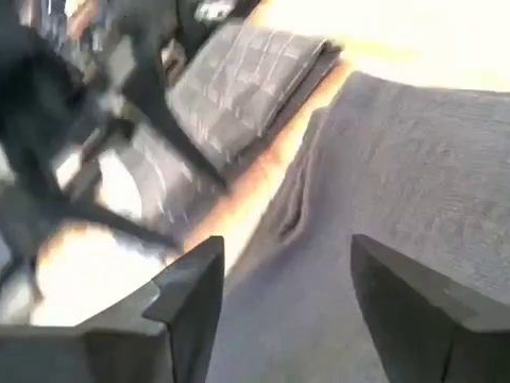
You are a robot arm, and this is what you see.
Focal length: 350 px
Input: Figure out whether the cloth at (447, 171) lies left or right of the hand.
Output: right
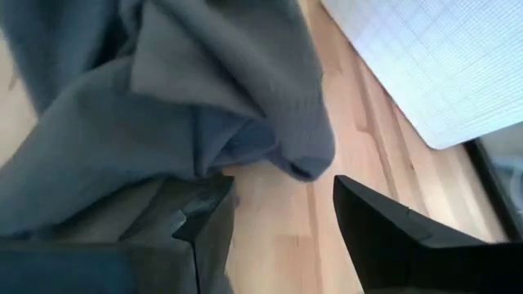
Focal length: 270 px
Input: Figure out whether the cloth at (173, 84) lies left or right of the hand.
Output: left
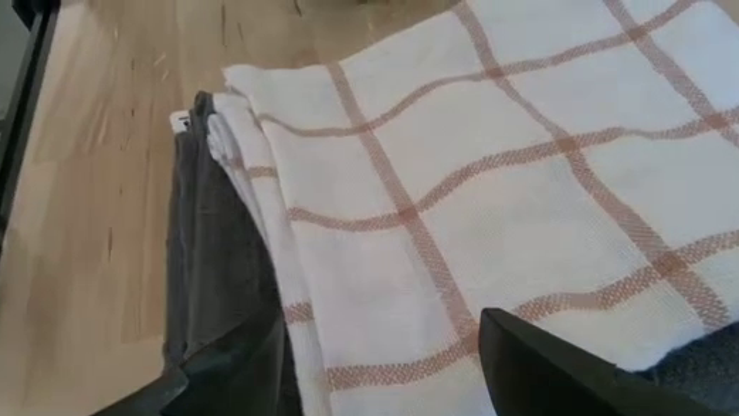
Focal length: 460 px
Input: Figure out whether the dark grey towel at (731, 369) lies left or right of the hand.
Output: right
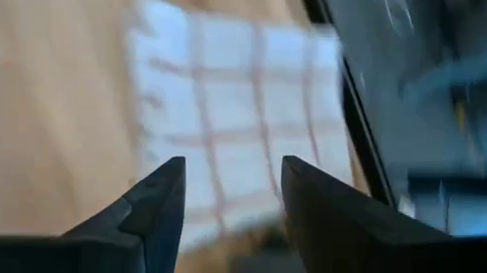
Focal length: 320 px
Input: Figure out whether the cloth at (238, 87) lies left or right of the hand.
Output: right
